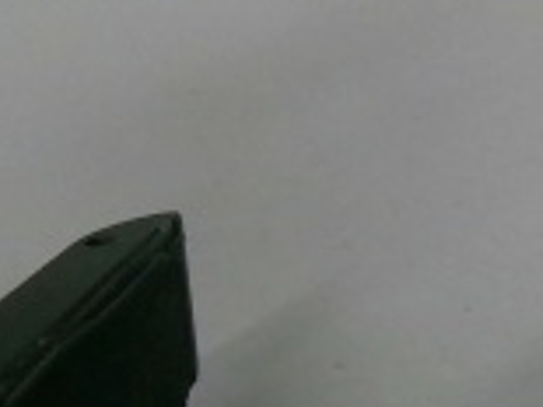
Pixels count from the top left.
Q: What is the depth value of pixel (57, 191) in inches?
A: 5.5 inches
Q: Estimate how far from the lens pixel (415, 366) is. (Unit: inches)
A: 4.4 inches
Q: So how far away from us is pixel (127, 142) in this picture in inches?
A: 5.6 inches
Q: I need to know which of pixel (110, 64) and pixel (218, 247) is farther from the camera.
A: pixel (110, 64)
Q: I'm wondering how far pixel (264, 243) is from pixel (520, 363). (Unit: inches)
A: 1.8 inches
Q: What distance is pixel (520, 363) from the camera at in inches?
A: 4.3 inches
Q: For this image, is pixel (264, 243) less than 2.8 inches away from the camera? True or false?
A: false
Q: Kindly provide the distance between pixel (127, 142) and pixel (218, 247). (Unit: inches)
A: 1.1 inches
